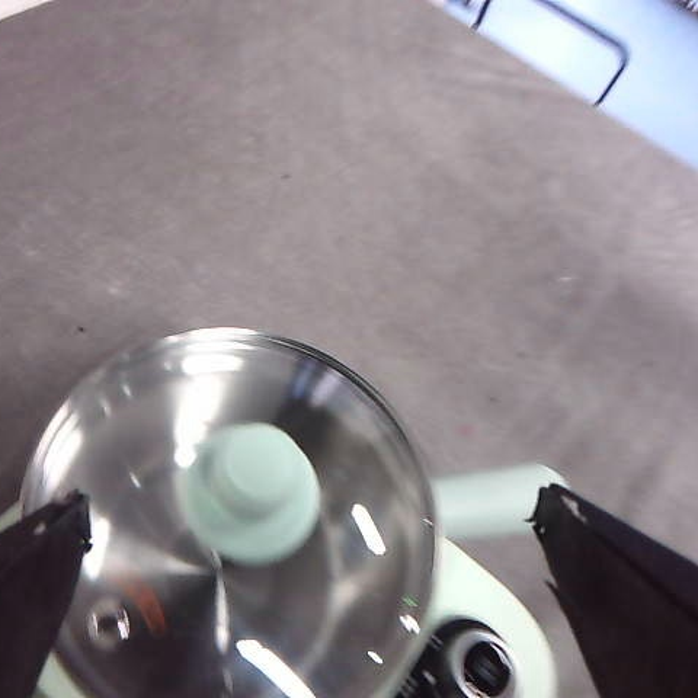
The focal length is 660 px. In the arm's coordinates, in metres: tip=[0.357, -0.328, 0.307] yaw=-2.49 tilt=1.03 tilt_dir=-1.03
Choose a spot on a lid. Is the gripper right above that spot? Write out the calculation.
Lid: pixel (253, 480)
Going straight down, the gripper lands at: (250, 680)
Offset right in the image ≈ -0.006 m
Offset up in the image ≈ 0.048 m
Image right, in the arm's axes = (cos(yaw), sin(yaw)) = (cos(-2.49), sin(-2.49)) = (-0.795, -0.606)
Image up, in the arm's axes = (-sin(yaw), cos(yaw)) = (0.606, -0.795)
Move = offset right · image right + offset up · image up = -0.006 · (-0.795, -0.606) + 0.048 · (0.606, -0.795) = (0.034, -0.035) m
Goal = tip + move = (0.357, -0.328) + (0.034, -0.035) = (0.391, -0.363) m
Distance to move = √(0.034² + (-0.035)²) = 0.049 m
Lined up (within 0.02 m)? 0.049 ≥ 0.02, so no
